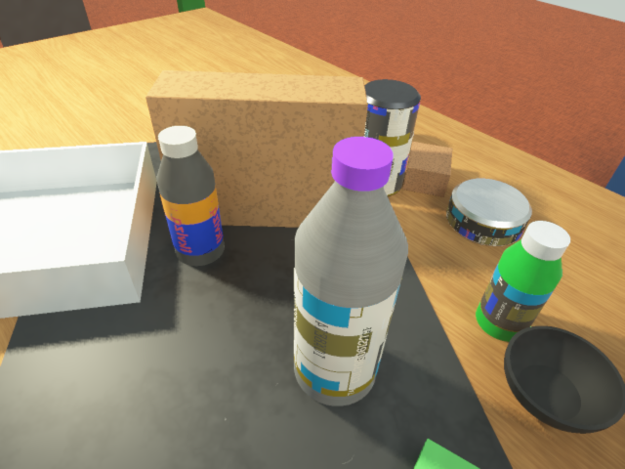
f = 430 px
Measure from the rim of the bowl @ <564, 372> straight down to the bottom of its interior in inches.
1.1 inches.
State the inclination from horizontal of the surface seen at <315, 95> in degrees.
0°.
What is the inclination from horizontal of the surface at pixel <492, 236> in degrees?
90°.
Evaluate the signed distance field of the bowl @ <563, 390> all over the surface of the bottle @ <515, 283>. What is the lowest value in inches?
0.4 inches.
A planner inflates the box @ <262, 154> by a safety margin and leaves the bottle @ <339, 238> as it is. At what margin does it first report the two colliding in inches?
5.3 inches.
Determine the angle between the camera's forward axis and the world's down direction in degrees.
47°.
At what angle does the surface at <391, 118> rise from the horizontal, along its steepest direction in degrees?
90°.
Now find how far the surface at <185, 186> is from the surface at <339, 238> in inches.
7.5 inches.
